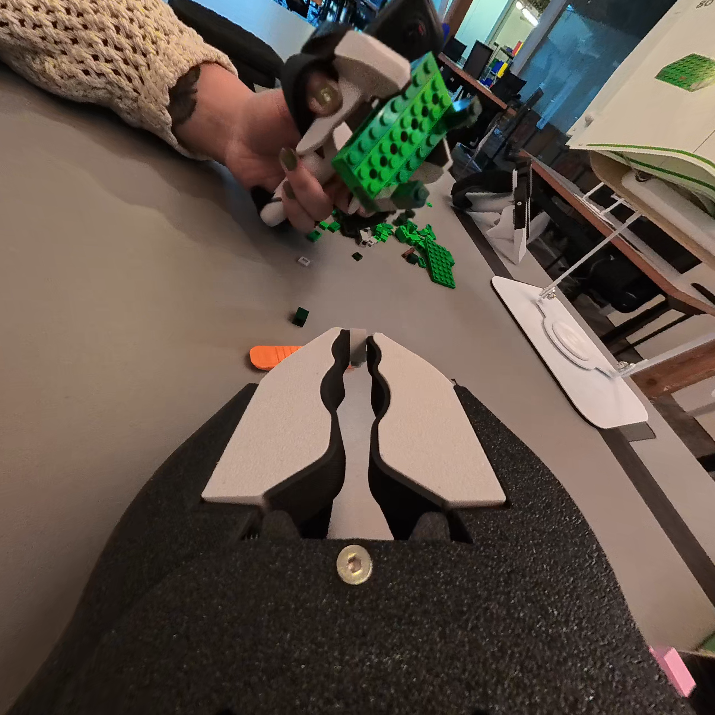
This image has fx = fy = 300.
From the camera's point of view, how much farther is the green plate at (439, 263) than the grey table at (116, 309)? ~193 millimeters
From the camera's point of view, how much farther is the instruction booklet at (657, 97) than the orange brick separator at (270, 356)? ~79 millimeters
From the camera's point of view, how much farther is the spot at (622, 51) than the spot at (286, 440)? ~3324 millimeters
What's the camera depth reading for the small dark green brick at (299, 316)? ~203 millimeters
Looking at this photo, what's the depth of the spot at (161, 325)? ~164 millimeters
